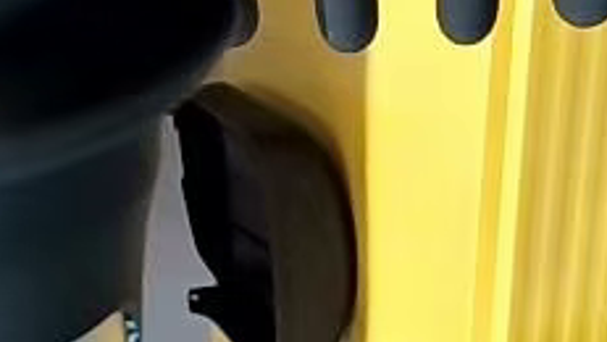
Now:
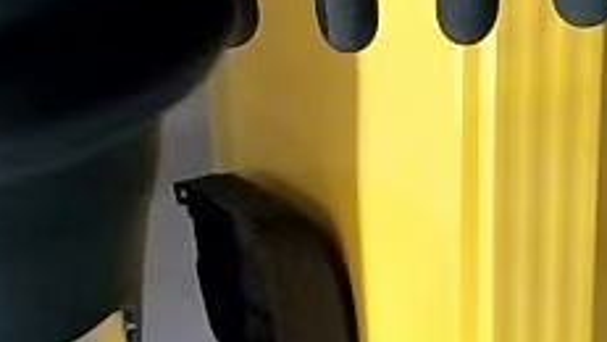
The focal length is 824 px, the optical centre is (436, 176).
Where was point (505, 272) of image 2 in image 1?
[530, 193]
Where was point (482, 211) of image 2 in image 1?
[509, 126]
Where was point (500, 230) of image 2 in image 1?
[528, 147]
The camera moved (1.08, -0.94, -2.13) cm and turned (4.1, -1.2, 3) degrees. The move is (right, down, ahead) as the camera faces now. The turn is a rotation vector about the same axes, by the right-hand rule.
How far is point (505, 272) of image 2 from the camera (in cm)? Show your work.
In image 1: (530, 193)
Lens distortion: small
Without the rotation = (530, 193) rotated by (-4.1, 1.2, -3) degrees = (550, 247)
Parallax in x = 550 − 505 = 45 px
Pixels from centre = 550 − 436 = 114 px
Depth = (focal length × move right − pixels from centre × move ahead) / parallax = (824 × 1.08 − 114 × (-2.13)) / 45 = (889.92 − (-242.82)) / 45 = 1132.74 / 45 = 25.2 cm
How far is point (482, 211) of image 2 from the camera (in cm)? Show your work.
In image 1: (509, 126)
Lens distortion: small
Without the rotation = (509, 126) rotated by (-4.1, 1.2, -3) degrees = (525, 181)
Parallax in x = 525 − 482 = 43 px
Pixels from centre = 525 − 436 = 89 px
Depth = (focal length × move right − pixels from centre × move ahead) / parallax = (824 × 1.08 − 89 × (-2.13)) / 43 = (889.92 − (-189.57)) / 43 = 1079.49 / 43 = 25.1 cm
